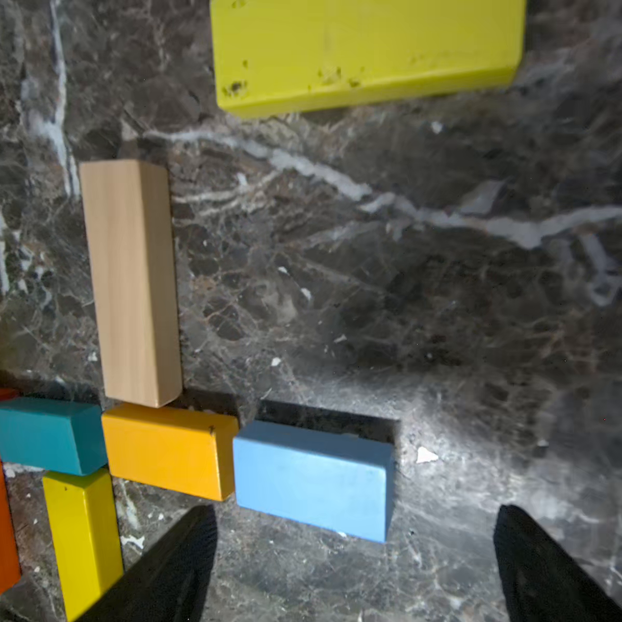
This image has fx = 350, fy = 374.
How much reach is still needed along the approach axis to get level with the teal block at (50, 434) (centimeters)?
6.3 cm.
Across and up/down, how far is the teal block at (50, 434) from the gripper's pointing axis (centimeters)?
Left: 14.5 cm, down: 3.1 cm.
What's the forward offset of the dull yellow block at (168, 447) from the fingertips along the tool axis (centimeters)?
4.4 cm.
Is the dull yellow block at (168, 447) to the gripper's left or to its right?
Left.
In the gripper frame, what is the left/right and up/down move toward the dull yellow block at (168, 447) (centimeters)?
Left: 7.7 cm, down: 2.0 cm.
